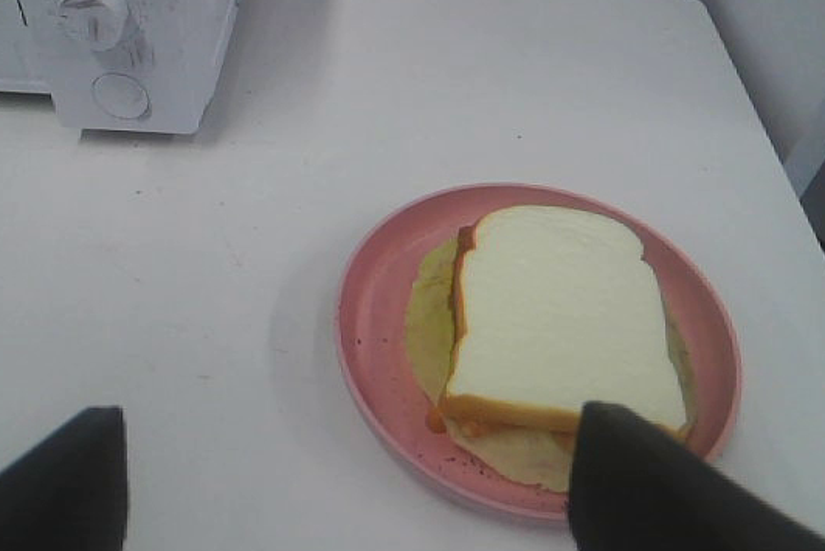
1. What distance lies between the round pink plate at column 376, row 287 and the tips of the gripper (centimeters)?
Close to 32.3 centimeters.
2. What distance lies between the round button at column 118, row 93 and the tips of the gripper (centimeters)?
Close to 43.3 centimeters.
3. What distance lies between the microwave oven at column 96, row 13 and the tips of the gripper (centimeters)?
Close to 39.2 centimeters.
